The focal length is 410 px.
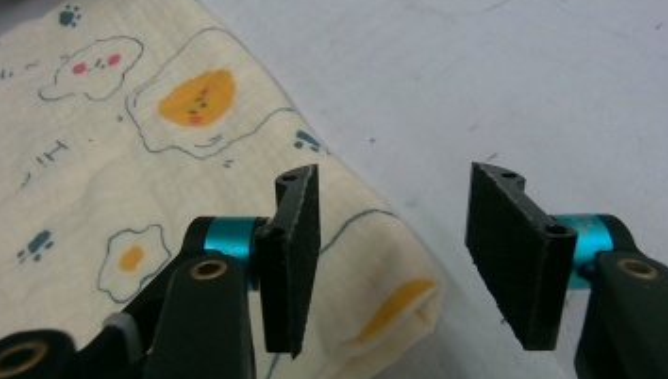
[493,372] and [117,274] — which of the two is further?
[117,274]

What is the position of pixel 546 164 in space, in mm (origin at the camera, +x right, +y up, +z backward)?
(71, 8, -133)

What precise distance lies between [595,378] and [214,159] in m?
0.15

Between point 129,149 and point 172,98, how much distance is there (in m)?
0.03

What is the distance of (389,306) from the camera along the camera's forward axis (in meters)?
0.11

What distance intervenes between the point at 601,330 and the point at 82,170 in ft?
0.68

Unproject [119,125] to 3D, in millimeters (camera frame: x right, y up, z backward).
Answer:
(-104, 31, -203)

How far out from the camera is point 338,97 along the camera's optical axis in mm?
175

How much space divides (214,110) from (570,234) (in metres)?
0.16

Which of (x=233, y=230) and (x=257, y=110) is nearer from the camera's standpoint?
(x=233, y=230)

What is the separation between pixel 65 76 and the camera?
0.792 feet

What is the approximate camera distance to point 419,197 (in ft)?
0.46

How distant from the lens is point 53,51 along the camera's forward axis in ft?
0.85

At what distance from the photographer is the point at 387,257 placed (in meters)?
0.12

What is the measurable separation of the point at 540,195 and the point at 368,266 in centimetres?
6.0

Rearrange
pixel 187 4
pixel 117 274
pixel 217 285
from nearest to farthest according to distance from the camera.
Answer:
1. pixel 217 285
2. pixel 117 274
3. pixel 187 4

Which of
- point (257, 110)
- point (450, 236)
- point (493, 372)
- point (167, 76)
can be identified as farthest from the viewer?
point (167, 76)

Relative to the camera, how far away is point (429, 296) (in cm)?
11.0

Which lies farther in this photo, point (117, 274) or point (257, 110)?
point (257, 110)

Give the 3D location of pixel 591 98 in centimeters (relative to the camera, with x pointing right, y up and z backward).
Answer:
(9.2, 3.3, -14.2)

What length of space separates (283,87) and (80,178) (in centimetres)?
10.2

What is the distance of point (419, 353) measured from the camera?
0.375ft

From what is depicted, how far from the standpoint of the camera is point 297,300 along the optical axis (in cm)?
7.5
